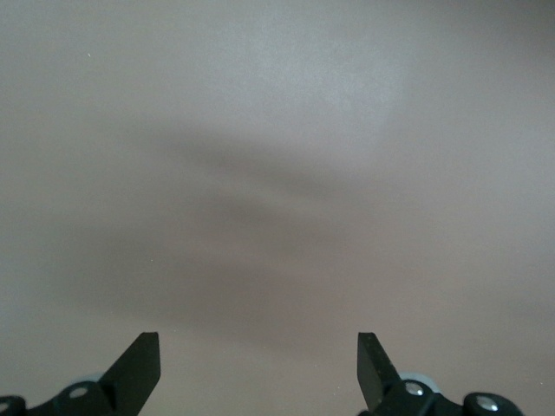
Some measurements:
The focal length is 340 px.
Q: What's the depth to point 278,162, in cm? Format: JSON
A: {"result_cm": 45.6}
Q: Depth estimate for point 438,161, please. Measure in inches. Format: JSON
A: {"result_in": 17.9}
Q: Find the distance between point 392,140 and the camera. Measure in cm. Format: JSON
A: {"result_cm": 44.7}
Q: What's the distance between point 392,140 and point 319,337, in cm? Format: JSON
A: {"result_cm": 32.1}
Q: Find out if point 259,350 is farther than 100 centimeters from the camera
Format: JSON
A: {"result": false}
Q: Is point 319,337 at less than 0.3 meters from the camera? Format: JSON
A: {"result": false}
